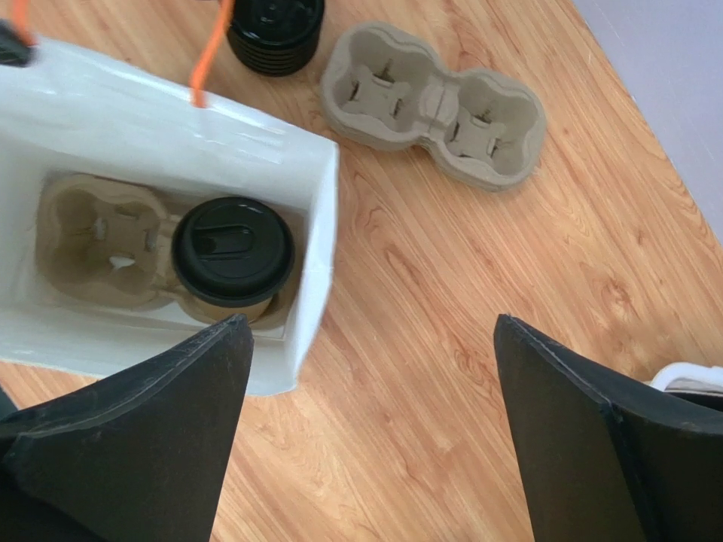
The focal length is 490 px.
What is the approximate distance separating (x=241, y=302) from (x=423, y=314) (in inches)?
8.68

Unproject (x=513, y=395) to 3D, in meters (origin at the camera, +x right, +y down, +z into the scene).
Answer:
(0.040, 0.033, 0.127)

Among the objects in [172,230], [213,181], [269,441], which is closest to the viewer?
[213,181]

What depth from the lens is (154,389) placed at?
8.9cm

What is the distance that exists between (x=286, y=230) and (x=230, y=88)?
0.695 feet

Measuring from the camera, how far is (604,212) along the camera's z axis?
54.1cm

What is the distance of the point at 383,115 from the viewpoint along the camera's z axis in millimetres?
479

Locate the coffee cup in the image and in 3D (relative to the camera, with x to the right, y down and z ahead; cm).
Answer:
(233,251), at (-8.9, -1.4, 34.1)

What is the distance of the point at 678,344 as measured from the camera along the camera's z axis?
1.804 feet

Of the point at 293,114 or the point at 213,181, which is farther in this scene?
the point at 293,114

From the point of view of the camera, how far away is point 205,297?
336mm

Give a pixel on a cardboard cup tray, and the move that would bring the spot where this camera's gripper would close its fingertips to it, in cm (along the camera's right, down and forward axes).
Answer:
(102, 239), offset (-21.0, -4.2, 24.3)

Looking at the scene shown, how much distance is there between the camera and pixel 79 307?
386 millimetres

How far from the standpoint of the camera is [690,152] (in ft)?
1.733

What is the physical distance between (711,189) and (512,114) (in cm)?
25.9

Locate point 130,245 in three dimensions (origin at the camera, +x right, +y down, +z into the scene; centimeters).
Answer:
(-18.5, -2.0, 39.3)

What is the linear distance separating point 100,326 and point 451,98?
35.4 centimetres

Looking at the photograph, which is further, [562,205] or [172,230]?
[562,205]

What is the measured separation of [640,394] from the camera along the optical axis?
0.274ft
